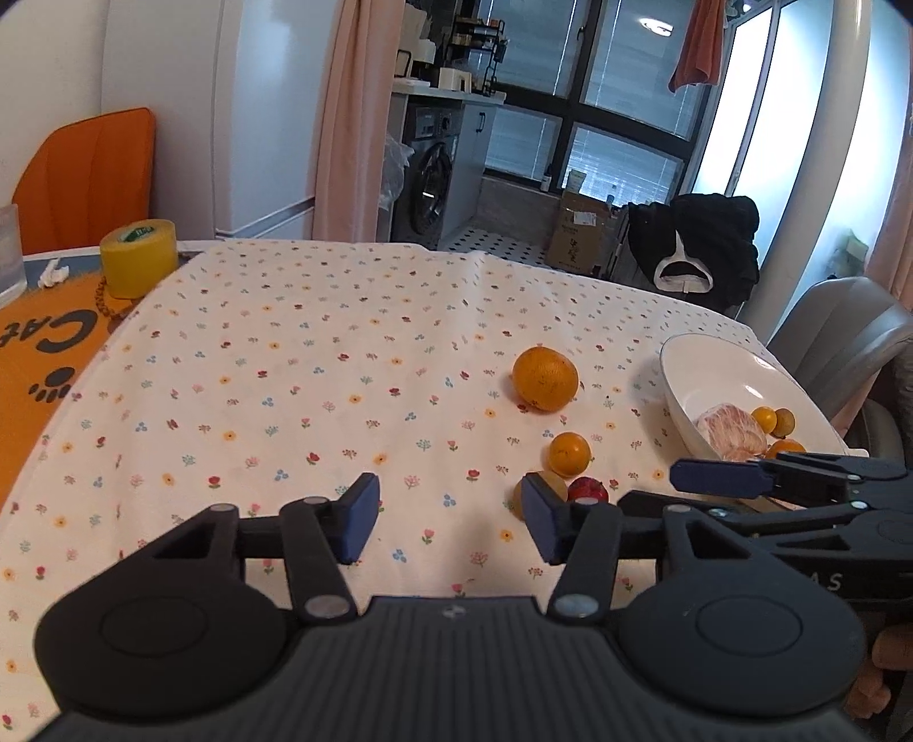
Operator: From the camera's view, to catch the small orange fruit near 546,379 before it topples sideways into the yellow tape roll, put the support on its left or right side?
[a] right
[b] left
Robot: [b]
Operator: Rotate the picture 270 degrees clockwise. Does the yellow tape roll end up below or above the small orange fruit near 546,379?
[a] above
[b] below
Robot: [b]
